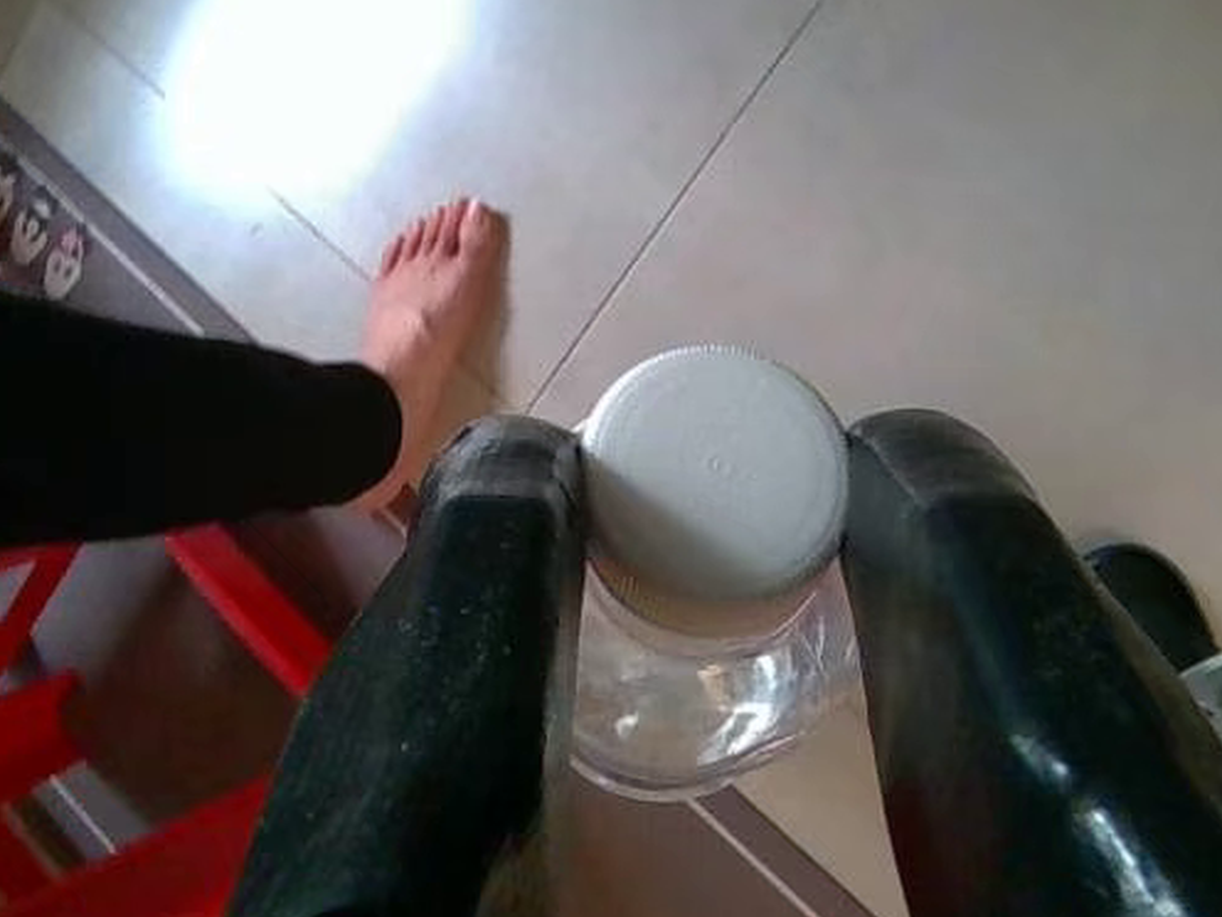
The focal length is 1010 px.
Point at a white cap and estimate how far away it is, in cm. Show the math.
Pixel: (713, 449)
Edge pixels: (714, 348), (714, 637)
Apparent size = 637 - 348 = 289 px
Physical size ~ 2.7 cm
Distance from the camera = focal length * physical size / apparent size = 1010 * 2.7 / 289 = 9.4 cm
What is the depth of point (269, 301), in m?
0.795
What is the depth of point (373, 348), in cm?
69.3
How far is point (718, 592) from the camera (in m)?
0.092
